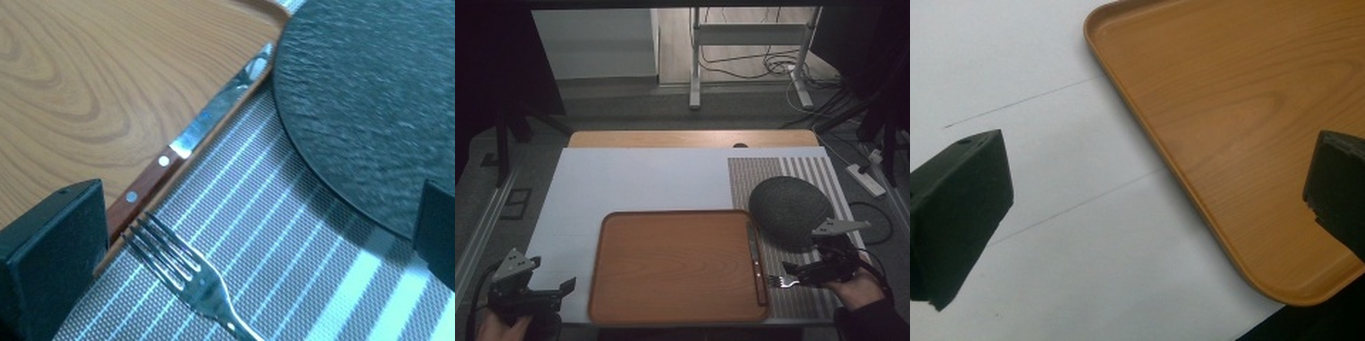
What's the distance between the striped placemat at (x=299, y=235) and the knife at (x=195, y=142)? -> Looks like 0.081m.
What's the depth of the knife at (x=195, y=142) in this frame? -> 0.188m from the camera.
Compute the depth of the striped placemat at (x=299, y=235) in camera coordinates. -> Roughly 0.170m.
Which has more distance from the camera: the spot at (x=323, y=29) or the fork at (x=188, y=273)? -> the spot at (x=323, y=29)
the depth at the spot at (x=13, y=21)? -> Looks like 0.253m.
